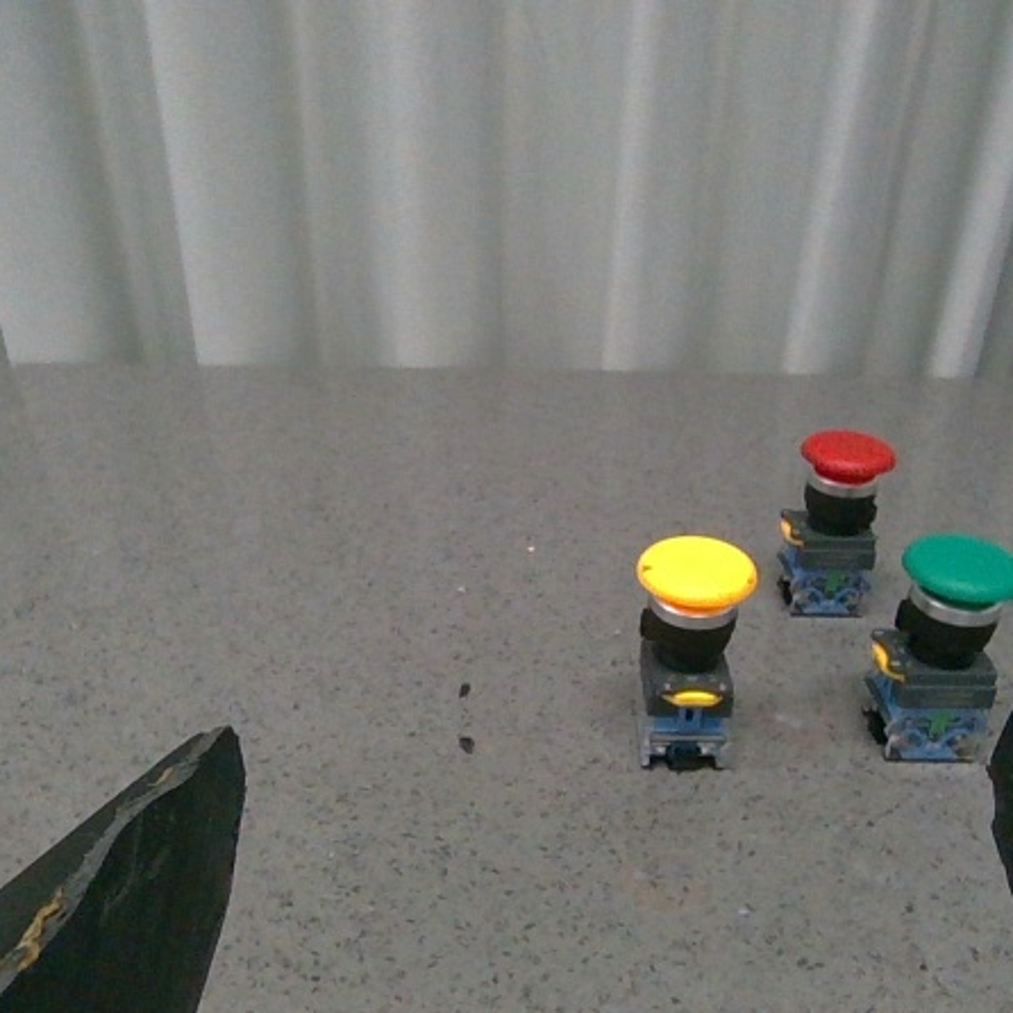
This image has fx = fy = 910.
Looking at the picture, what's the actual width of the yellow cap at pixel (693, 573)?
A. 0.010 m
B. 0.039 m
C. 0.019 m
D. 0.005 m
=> B
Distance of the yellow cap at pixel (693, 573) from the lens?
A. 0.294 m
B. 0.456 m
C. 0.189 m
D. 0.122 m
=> A
